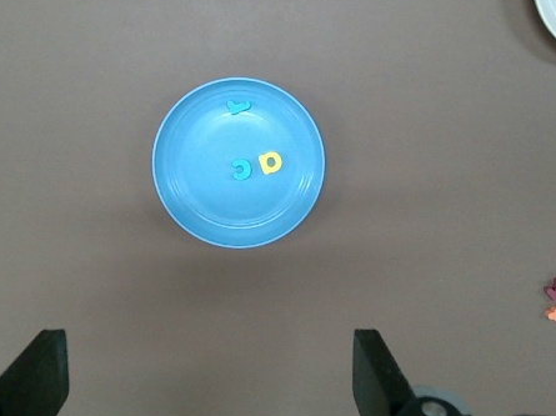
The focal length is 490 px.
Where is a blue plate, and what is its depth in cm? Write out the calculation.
Position in the image: (236, 151)
Edge pixels: (178, 102), (298, 222)
Apparent size = √((298 − 178)² + (222 − 102)²) = 170 px
True size ≈ 19.5 cm
Depth = focal length × true size / apparent size = 490 × 19.5 / 170 = 56.2 cm
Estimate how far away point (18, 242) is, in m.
0.593
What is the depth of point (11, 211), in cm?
58.8
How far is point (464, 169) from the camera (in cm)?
57.7
